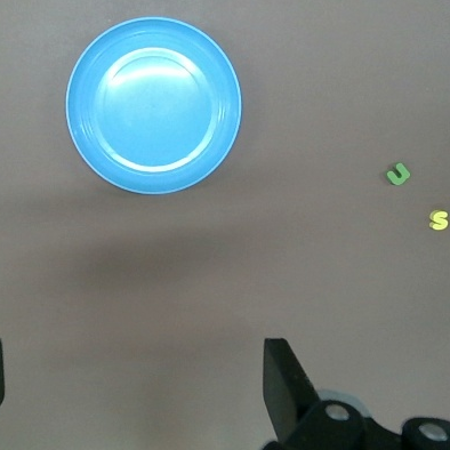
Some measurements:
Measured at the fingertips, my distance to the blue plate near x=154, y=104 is 38 cm.
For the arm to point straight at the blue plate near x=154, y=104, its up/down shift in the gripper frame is 12 cm up.
